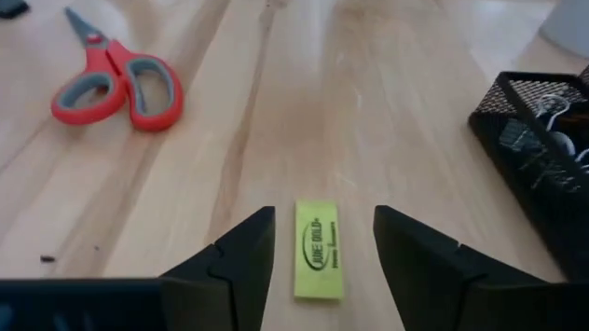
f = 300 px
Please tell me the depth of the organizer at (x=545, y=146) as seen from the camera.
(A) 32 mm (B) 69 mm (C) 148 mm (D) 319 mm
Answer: C
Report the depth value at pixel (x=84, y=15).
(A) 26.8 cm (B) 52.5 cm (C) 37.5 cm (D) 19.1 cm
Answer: A
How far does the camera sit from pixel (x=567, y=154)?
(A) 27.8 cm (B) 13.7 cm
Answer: B
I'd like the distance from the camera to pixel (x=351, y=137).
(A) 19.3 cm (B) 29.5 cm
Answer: A
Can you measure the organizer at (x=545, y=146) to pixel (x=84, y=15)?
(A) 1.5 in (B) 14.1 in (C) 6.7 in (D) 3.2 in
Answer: B
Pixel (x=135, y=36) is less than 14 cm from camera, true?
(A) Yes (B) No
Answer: B
